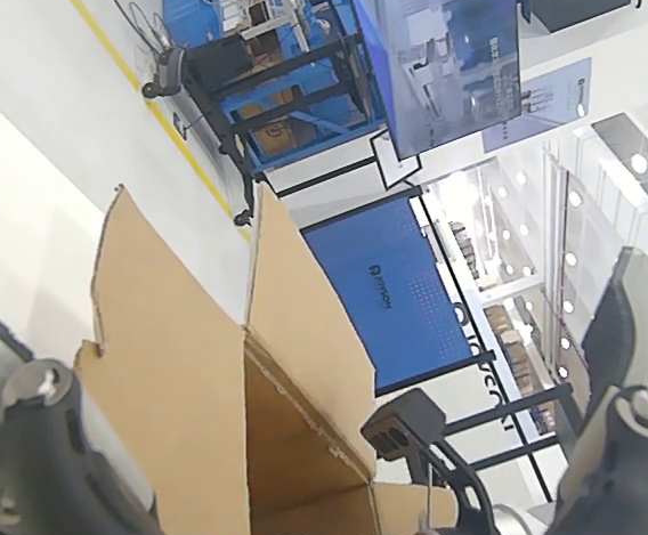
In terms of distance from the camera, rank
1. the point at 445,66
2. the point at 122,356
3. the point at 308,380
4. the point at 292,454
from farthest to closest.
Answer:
the point at 445,66
the point at 292,454
the point at 308,380
the point at 122,356

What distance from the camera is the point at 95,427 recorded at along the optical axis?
0.278 ft

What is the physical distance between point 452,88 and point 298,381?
316.8 cm

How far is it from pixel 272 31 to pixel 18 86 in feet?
5.474

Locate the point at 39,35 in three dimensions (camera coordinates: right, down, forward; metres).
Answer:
(-0.945, -0.766, 1.778)

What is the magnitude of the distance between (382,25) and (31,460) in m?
3.132

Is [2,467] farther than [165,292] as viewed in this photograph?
No

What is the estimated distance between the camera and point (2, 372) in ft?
0.288

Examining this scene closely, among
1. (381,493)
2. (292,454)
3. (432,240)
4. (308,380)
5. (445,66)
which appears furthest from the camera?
(432,240)

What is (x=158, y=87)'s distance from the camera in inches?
97.72

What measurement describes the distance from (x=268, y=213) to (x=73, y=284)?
18.0 centimetres

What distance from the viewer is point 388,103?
125.19 inches

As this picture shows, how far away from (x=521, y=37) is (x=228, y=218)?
7.545 ft

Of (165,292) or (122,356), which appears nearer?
(122,356)

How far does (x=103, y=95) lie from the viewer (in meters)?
2.088

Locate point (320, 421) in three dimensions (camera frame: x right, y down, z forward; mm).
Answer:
(-3, 113, 412)

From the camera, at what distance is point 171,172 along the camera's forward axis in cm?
250.2

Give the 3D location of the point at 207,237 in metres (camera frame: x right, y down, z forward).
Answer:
(-0.567, -0.146, 2.684)

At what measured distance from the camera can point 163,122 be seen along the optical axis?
2611 mm

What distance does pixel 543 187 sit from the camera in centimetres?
550.3

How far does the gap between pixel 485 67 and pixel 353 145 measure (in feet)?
3.489

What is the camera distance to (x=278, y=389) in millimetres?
363

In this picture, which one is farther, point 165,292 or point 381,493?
point 381,493
